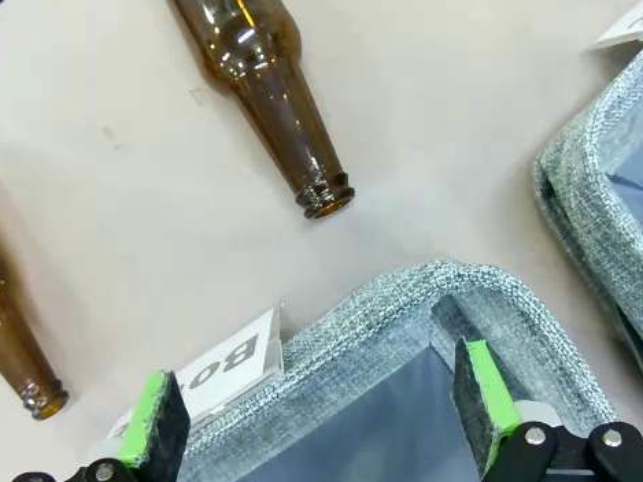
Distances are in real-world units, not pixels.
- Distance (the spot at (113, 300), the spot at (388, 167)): 16.5 cm
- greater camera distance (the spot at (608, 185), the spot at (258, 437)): the spot at (258, 437)
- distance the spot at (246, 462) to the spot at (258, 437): 1.7 cm
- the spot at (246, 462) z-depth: 24.2 cm
